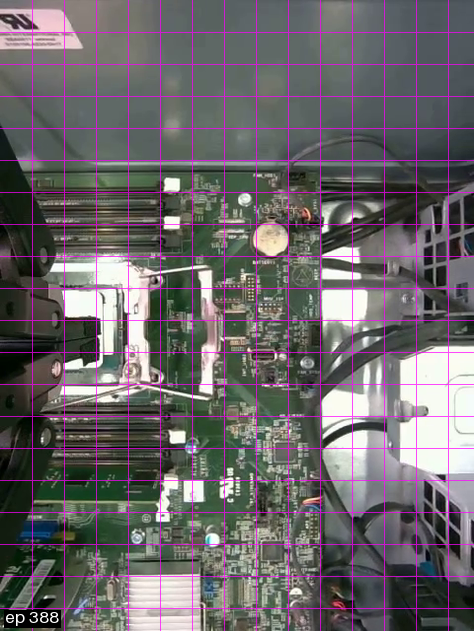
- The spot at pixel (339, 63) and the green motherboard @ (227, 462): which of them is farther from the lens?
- The green motherboard @ (227, 462).
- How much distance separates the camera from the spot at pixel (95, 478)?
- 207 mm.
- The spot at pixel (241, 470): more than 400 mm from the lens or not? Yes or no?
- No.
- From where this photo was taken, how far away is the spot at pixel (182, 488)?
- 226 mm.
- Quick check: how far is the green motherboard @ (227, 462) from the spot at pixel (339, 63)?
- 199 mm.
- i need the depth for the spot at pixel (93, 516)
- 225 mm.
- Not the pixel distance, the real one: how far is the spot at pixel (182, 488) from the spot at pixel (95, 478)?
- 49 mm.
